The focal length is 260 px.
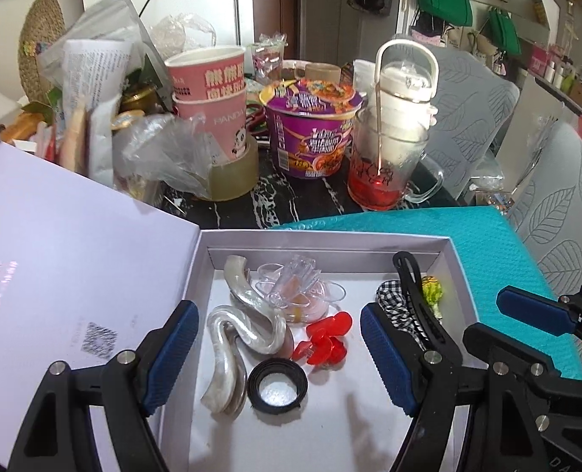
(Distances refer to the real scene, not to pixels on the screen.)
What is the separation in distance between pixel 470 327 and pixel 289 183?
0.284m

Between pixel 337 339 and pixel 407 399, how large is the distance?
0.143 m

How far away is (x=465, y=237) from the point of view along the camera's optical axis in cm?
27.1

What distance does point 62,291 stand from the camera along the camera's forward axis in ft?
0.356

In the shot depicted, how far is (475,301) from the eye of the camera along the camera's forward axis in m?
0.221

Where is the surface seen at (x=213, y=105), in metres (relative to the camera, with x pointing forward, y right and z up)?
(0.229, -0.076, 0.131)

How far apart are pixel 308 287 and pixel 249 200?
0.153 m

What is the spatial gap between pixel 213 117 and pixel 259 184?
0.399ft

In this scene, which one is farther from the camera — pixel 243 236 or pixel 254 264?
pixel 254 264

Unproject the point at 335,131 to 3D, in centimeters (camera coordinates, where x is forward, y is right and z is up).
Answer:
(29.3, 5.4, 12.6)

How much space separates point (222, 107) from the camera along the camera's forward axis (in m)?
0.235

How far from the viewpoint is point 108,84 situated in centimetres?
22.7

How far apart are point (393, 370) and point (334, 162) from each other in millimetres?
301

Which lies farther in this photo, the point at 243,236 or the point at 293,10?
the point at 293,10

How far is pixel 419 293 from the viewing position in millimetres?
197

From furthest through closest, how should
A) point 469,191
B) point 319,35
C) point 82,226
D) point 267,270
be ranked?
point 319,35 → point 469,191 → point 267,270 → point 82,226

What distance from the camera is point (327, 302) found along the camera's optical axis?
220 millimetres

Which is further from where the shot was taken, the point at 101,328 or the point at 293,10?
the point at 293,10

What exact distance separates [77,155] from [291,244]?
0.220m

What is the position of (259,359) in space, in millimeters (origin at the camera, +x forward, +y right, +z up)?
(174, -22, -91)

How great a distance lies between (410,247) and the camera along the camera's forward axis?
0.698 ft

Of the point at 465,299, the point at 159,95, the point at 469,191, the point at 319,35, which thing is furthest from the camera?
the point at 319,35

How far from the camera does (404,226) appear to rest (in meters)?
0.280
